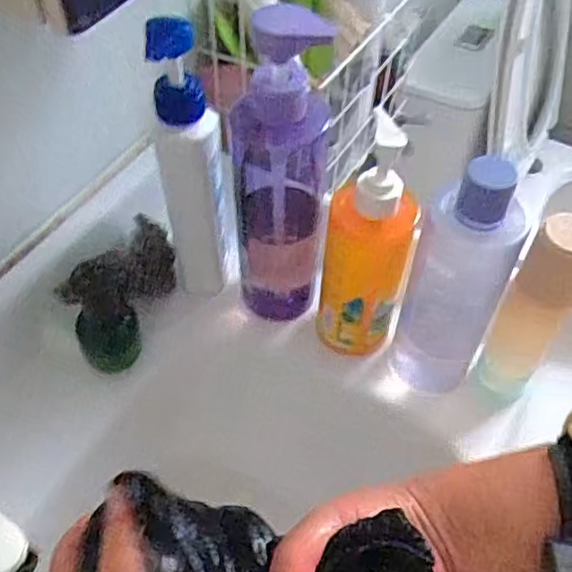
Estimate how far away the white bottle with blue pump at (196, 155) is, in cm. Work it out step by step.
Opposite edges: (172, 15), (208, 295)
Actual size ≈ 22.1 cm
Size in the image = √((208 - 172)² + (295 - 15)²) = 282 px
Focal length ≈ 620 px
Depth = focal length × actual size / size in the image = 620 × 22.1 / 282 = 48.6 cm
